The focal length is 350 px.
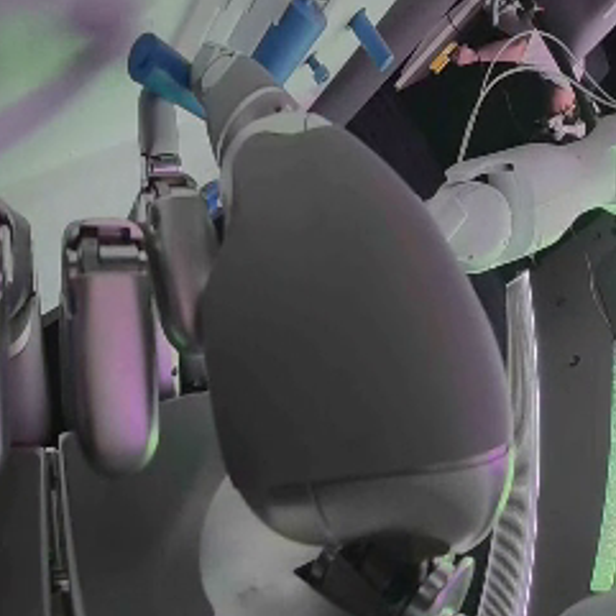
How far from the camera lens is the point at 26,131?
3.81 inches

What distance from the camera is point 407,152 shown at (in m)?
2.348

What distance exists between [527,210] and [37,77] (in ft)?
1.528

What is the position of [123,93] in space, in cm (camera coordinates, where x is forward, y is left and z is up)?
(12.6, 8.3, 7.6)

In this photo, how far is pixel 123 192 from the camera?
208 mm

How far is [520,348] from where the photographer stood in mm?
2827

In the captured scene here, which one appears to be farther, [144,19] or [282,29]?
[282,29]

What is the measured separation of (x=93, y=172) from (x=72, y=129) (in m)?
0.045

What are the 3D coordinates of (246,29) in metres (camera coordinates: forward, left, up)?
(0.133, 0.025, 0.102)

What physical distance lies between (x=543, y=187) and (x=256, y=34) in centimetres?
39.4

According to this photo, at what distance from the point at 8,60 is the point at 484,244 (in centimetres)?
42.2

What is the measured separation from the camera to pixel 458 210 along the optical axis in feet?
1.208

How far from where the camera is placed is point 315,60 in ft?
0.777

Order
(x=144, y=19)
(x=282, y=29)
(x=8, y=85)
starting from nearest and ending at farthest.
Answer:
(x=8, y=85), (x=144, y=19), (x=282, y=29)

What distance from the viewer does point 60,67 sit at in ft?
0.284

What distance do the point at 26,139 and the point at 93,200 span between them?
88mm

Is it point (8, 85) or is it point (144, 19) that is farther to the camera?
point (144, 19)

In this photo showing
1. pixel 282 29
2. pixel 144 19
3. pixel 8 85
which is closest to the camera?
pixel 8 85

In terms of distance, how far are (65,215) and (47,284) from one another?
0.311 ft

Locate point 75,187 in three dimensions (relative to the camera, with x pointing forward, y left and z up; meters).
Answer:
(0.159, 0.131, 0.049)

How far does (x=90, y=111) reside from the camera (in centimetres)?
11.9

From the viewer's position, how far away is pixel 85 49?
0.089 m
